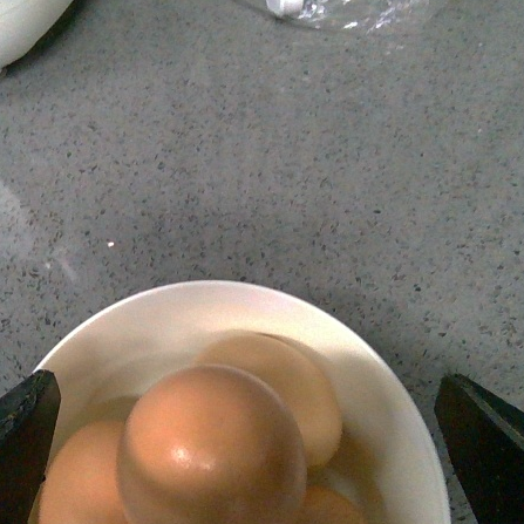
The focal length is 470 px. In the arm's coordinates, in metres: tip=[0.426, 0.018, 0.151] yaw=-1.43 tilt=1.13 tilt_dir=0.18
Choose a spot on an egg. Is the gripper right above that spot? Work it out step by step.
Egg: at (211, 468)
Where the gripper would land: (236, 386)
Error right in the image ≈ -0.006 m
Error up in the image ≈ -0.018 m
Image right, in the arm's axes = (cos(yaw), sin(yaw)) = (cos(-1.43), sin(-1.43)) = (0.140, -0.990)
Image up, in the arm's axes = (-sin(yaw), cos(yaw)) = (0.990, 0.140)
Move = error right × image right + error up × image up = -0.006 × (0.140, -0.990) + (-0.018) × (0.990, 0.140) = (-0.019, 0.003) m
Goal = tip + move = (0.426, 0.018) + (-0.019, 0.003) = (0.407, 0.021) m
Distance to move = √((-0.019)² + 0.003²) = 0.019 m
Lined up (within 0.02 m)? 0.019 < 0.02, so yes
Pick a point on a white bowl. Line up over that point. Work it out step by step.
White bowl: at (145, 337)
Where the gripper would land: (236, 386)
Error right in the image ≈ -0.029 m
Error up in the image ≈ 0.032 m
Image right, in the arm's axes = (cos(yaw), sin(yaw)) = (cos(-1.43), sin(-1.43)) = (0.140, -0.990)
Image up, in the arm's axes = (-sin(yaw), cos(yaw)) = (0.990, 0.140)
Move = error right × image right + error up × image up = -0.029 × (0.140, -0.990) + 0.032 × (0.990, 0.140) = (0.028, 0.033) m
Goal = tip + move = (0.426, 0.018) + (0.028, 0.033) = (0.454, 0.051) m
Distance to move = √(0.028² + 0.033²) = 0.043 m
Lined up to begin with (within 0.02 m)? 0.043 ≥ 0.02, so no
